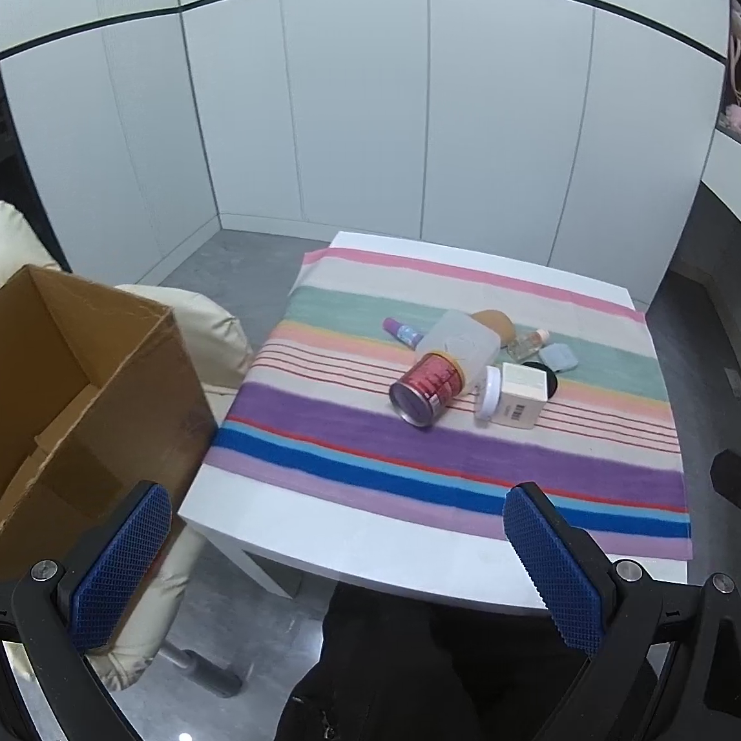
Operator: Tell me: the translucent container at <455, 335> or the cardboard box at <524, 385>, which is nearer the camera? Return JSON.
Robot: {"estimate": "cardboard box"}
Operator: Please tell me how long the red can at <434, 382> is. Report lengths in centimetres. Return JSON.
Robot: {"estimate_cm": 7.9}
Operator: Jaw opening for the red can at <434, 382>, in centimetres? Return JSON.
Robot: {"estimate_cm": 5.2}
